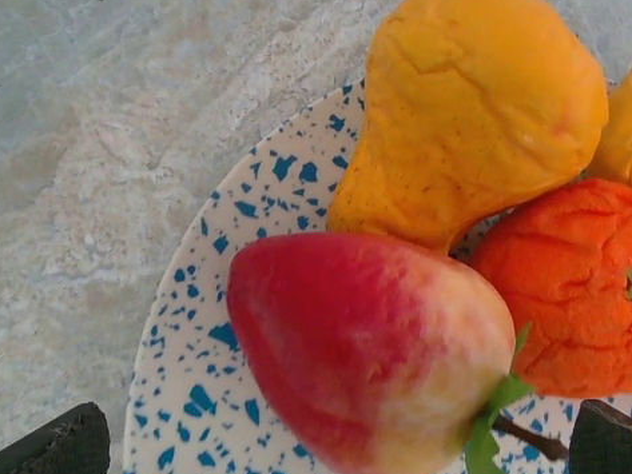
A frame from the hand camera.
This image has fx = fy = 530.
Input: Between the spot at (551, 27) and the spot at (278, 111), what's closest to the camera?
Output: The spot at (551, 27).
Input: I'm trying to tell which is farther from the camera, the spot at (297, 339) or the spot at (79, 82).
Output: The spot at (79, 82).
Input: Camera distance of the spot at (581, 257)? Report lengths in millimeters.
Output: Approx. 125 millimetres.
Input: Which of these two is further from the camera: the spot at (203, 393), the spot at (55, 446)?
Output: The spot at (203, 393).
